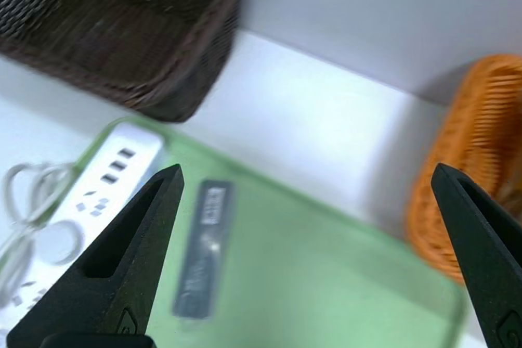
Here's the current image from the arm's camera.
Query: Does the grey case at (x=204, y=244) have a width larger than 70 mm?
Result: No.
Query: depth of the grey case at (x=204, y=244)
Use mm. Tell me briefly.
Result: 305 mm or so.
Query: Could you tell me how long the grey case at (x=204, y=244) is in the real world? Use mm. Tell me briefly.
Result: About 129 mm, I think.
